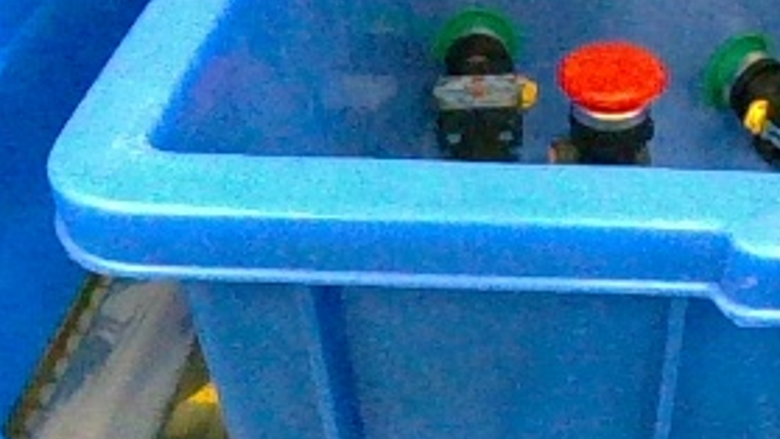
**Need depth of the red button at (608,79) from the camera. [inches] Round it.**
Estimated at 16 inches.

